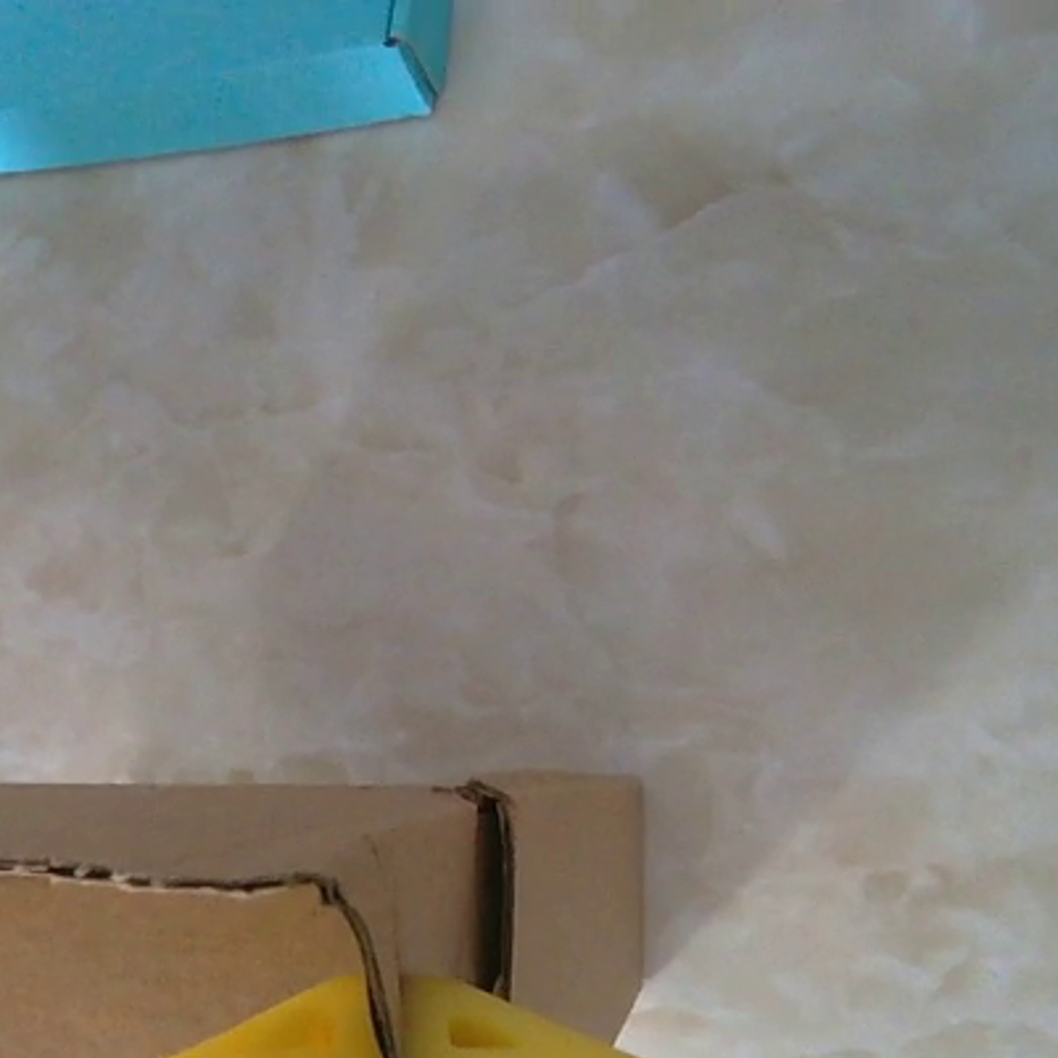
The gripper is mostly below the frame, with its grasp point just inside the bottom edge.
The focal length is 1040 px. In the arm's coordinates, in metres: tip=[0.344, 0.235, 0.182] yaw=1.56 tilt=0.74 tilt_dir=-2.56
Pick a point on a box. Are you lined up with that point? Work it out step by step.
Box: pixel (30, 85)
Spot straight below the gripper: (707, 887)
Gap right in the image ≈ -0.192 m
Gap up in the image ≈ 0.247 m
Image right, in the arm's axes = (cos(yaw), sin(yaw)) = (cos(1.56), sin(1.56)) = (0.011, 1.000)
Image up, in the arm's axes = (-sin(yaw), cos(yaw)) = (-1.000, 0.011)
Move = gap right × image right + gap up × image up = -0.192 × (0.011, 1.000) + 0.247 × (-1.000, 0.011) = (-0.249, -0.189) m
Target = tip + move = (0.344, 0.235) + (-0.249, -0.189) = (0.095, 0.046) m
Distance to move = √((-0.249)² + (-0.189)²) = 0.313 m
Lined up (within 0.02 m)? 0.313 ≥ 0.02, so no
